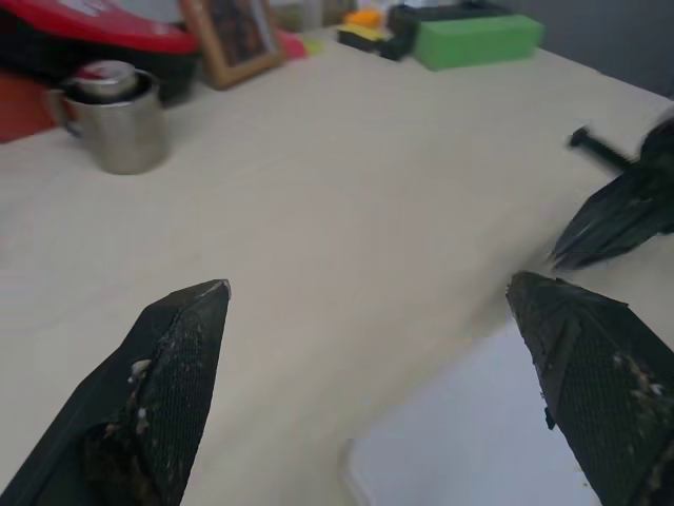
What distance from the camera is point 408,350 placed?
267 millimetres

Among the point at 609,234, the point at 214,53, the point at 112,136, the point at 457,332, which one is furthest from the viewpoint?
the point at 214,53

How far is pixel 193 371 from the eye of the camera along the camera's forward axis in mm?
77

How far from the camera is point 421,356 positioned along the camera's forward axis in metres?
0.26

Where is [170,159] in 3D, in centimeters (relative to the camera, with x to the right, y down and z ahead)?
(-16.4, -9.4, 40.7)

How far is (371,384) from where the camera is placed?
25.0 cm

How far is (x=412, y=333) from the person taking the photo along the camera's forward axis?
0.28 m

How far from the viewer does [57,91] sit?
36.9cm

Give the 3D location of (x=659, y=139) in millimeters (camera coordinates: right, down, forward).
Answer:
(164, -59, 208)

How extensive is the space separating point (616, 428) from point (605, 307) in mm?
21

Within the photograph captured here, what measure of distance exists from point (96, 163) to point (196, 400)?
1.301 feet

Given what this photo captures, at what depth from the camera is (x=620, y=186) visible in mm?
213

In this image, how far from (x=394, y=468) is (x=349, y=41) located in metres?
0.64

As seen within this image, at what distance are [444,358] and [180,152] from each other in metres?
0.32

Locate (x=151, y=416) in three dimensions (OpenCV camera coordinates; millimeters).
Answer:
(-28, 24, 62)

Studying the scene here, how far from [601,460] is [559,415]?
0.041ft

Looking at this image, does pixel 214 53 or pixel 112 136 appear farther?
pixel 214 53

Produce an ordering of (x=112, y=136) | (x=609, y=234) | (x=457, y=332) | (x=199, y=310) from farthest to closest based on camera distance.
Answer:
(x=112, y=136) → (x=457, y=332) → (x=609, y=234) → (x=199, y=310)

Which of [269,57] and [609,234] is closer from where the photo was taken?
[609,234]

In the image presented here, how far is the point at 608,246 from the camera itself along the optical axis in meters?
0.21

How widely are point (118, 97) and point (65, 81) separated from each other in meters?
0.05

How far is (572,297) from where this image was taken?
80 millimetres

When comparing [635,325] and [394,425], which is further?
[394,425]
